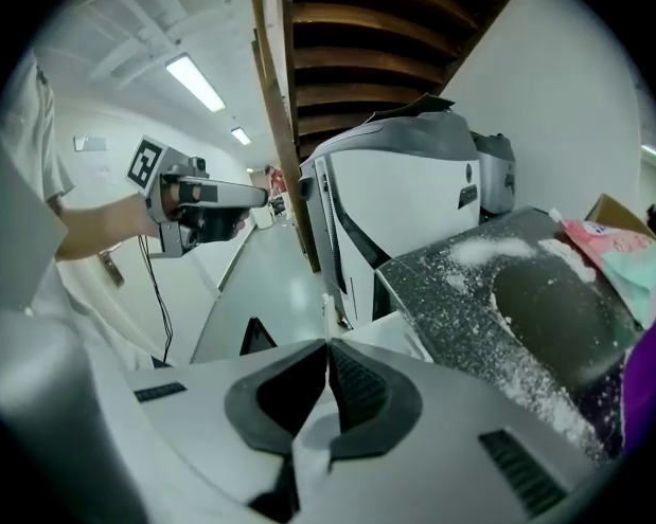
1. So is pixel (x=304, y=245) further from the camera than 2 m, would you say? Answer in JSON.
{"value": false}
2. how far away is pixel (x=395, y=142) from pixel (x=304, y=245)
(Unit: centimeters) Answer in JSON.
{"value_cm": 135.2}
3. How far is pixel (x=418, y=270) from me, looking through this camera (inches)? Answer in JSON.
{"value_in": 6.2}
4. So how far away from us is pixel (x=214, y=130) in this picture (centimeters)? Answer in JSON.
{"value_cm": 224.3}
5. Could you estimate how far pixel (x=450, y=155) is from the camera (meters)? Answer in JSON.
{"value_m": 0.273}
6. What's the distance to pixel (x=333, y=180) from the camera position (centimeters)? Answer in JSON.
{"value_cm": 45.6}
